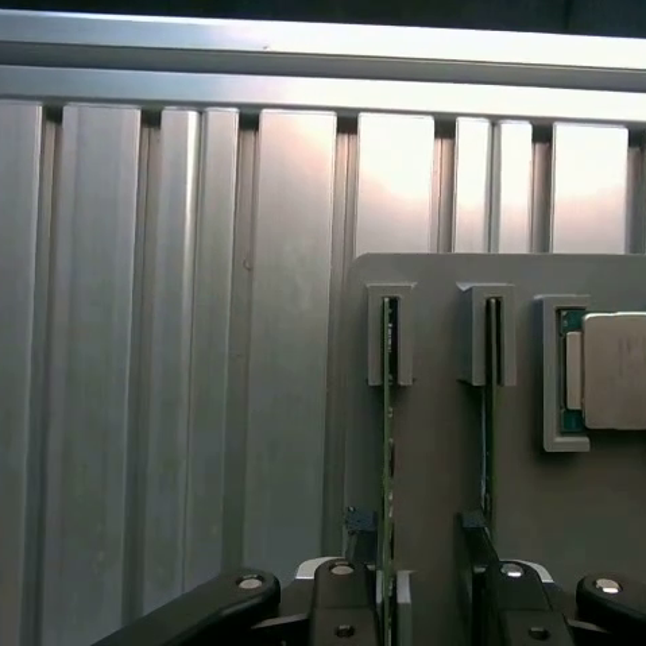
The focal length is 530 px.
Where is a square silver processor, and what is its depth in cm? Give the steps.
Location: (631, 349)
Endpoints: (633, 313), (633, 429)
Span in pixels = 429 - 313 = 116 px
Actual span ~ 4.3 cm
Distance from the camera = focal length * actual span / span in pixels = 530 * 4.3 / 116 = 19.6 cm
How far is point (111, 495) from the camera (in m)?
0.210
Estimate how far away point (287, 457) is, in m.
0.211
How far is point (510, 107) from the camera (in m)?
0.217
